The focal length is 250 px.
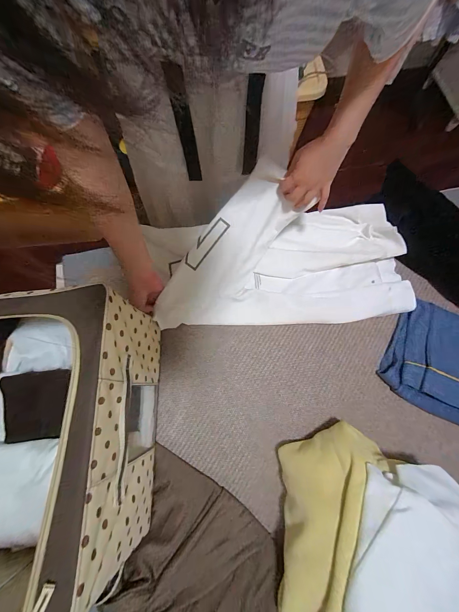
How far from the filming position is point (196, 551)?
45.3cm

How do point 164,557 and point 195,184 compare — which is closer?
point 164,557

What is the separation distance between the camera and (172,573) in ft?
1.437

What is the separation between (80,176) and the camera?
43.1 cm

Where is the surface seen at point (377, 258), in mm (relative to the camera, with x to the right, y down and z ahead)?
(352, -113, 602)

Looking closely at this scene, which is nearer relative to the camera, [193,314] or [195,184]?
[193,314]

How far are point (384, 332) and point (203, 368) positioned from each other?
16.93 inches

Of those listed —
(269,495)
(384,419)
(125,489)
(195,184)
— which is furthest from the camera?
(195,184)

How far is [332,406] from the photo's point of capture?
0.549 meters

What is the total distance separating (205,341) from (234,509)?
32.9 cm

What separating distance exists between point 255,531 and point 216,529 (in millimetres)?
73

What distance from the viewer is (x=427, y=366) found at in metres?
0.550

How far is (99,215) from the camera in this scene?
1.538ft

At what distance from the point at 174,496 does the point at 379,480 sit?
0.358m

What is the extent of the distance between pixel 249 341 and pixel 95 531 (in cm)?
39.9

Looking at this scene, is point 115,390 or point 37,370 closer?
point 115,390

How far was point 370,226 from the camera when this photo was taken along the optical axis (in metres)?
0.635

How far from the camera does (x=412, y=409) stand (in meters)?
0.553

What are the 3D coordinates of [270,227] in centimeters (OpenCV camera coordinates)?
(8.9, -17.0, 55.2)

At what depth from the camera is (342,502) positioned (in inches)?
16.02

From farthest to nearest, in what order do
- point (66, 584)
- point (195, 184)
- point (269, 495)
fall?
point (195, 184) → point (269, 495) → point (66, 584)

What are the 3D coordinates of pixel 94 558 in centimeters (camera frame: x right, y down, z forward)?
(-15.2, 28.4, 28.5)

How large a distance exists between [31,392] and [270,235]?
56.7 cm
